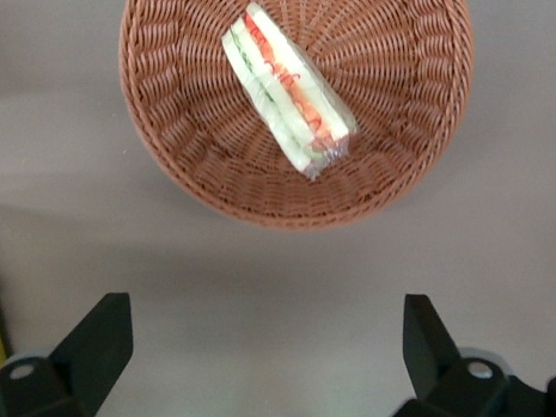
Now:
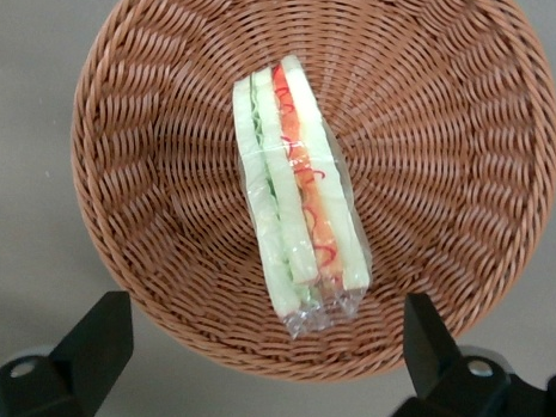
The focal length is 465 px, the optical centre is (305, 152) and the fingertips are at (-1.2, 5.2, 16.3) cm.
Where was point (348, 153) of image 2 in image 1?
[320, 56]
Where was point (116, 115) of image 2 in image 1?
[153, 91]
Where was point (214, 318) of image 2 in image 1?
[273, 203]
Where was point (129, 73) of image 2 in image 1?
[149, 59]
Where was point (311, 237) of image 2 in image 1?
[304, 117]
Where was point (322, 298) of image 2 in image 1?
[320, 150]
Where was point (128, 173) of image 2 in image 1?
[177, 128]
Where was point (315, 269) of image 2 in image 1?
[311, 135]
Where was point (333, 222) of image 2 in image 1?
[312, 102]
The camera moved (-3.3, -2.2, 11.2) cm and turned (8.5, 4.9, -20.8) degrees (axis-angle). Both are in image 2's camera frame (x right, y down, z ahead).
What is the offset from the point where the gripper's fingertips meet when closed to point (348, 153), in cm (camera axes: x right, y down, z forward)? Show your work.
In image 1: (320, 56)
Lens distortion: small
Without the rotation = (320, 56) rotated by (-8.5, -4.9, 20.8) degrees = (301, 129)
Shift in x = 301 - 348 = -47 px
Pixels from centre = 301 - 305 = -4 px
Depth = (focal length * move right - pixels from centre * move ahead) / shift = (465 * (-3.3) - (-4) * 11.2) / (-47) = (-1534.5 - (-44.8)) / (-47) = -1489.7 / (-47) = 31.7 cm
Right of the camera = (x - centre x) * depth / focal length = (348 - 305) * 31.7 / 465 = 2.9 cm
Down from the camera = (y - centre y) * depth / focal length = (153 - 152) * 31.7 / 465 = 0.1 cm
Offset = (right, down, depth) - fingertips = (2.9, 0.1, 31.7) - (-1.2, 5.2, 16.3) = (4.1, -5.1, 15.4) cm
Between the fingers? no
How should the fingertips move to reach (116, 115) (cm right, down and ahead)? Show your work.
In image 1: (153, 91)
Lens distortion: small
Without the rotation = (153, 91) rotated by (-8.5, -4.9, 20.8) degrees = (131, 100)
Shift in x = 131 - 116 = 15 px
Pixels from centre = 131 - 305 = -174 px
Depth = (focal length * move right - pixels from centre * move ahead) / shift = (465 * (-3.3) - (-174) * 11.2) / 15 = (-1534.5 - (-1948.8)) / 15 = 414.3 / 15 = 27.6 cm
Right of the camera = (x - centre x) * depth / focal length = (116 - 305) * 27.6 / 465 = -11.2 cm
Down from the camera = (y - centre y) * depth / focal length = (115 - 152) * 27.6 / 465 = -2.2 cm
Offset = (right, down, depth) - fingertips = (-11.2, -2.2, 27.6) - (-1.2, 5.2, 16.3) = (-10.0, -7.4, 11.3) cm
Between the fingers? no
